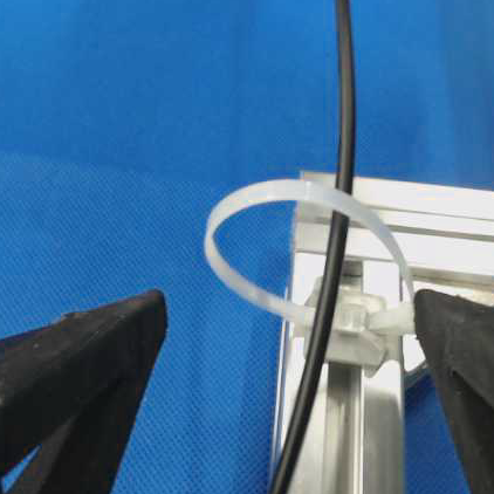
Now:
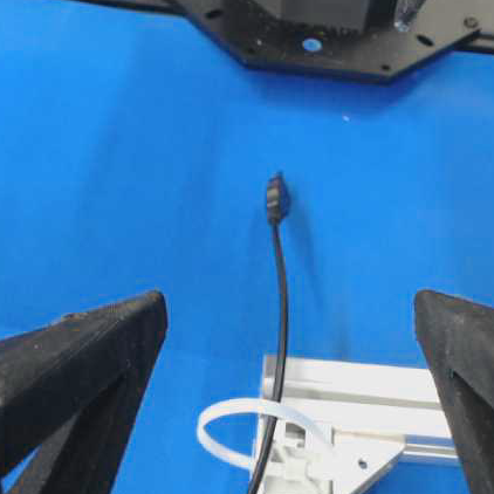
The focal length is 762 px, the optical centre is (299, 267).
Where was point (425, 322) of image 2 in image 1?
on the gripper
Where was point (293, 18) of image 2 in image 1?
out of view
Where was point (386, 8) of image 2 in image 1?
out of view
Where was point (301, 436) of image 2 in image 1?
[357, 277]
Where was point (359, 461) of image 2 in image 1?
hidden
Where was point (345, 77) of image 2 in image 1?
out of view
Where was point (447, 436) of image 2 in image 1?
out of view
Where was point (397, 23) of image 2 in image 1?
out of view
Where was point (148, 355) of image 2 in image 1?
on the gripper
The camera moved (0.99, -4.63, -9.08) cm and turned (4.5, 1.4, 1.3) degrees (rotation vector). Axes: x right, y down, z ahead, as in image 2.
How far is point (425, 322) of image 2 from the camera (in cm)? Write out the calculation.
Match in image 1: it moves with the camera, so can't triangulate
Estimated depth ≈ 14.9 cm
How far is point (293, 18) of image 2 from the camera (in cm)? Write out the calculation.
Match in image 1: out of view, so can't triangulate
Estimated depth ≈ 47.1 cm
